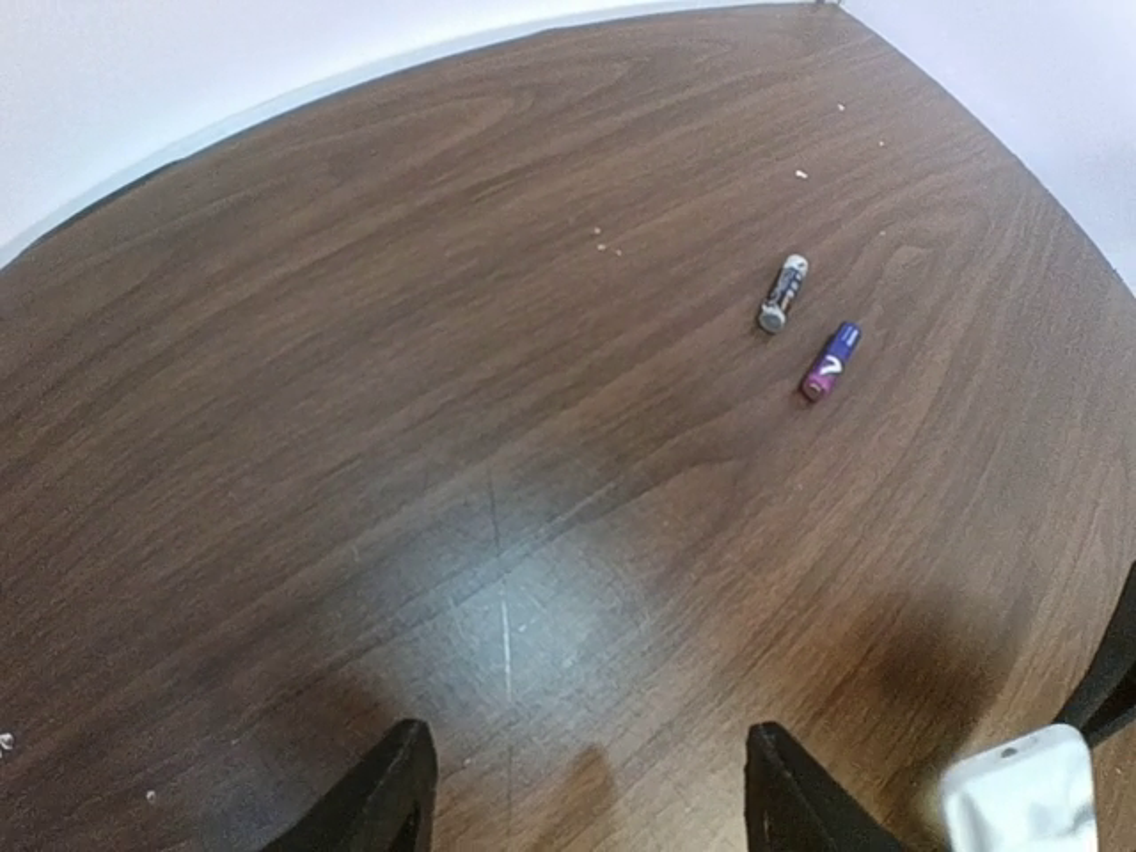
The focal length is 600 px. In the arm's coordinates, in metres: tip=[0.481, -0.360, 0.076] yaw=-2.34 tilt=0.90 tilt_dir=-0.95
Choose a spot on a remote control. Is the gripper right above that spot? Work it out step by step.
Remote control: pixel (1017, 794)
Spot straight below the gripper: (535, 739)
Gap right in the image ~ 0.133 m
Gap up in the image ~ -0.030 m
Image right, in the arm's axes = (cos(yaw), sin(yaw)) = (cos(-2.34), sin(-2.34)) = (-0.696, -0.718)
Image up, in the arm's axes = (-sin(yaw), cos(yaw)) = (0.718, -0.696)
Move = gap right * image right + gap up * image up = 0.133 * (-0.696, -0.718) + (-0.030) * (0.718, -0.696) = (-0.114, -0.075) m
Target = tip + move = (0.481, -0.360) + (-0.114, -0.075) = (0.367, -0.435) m
Length of the move = sqrt((-0.114)**2 + (-0.075)**2) = 0.136 m
Lined up (within 0.02 m)? 0.136 >= 0.02, so no
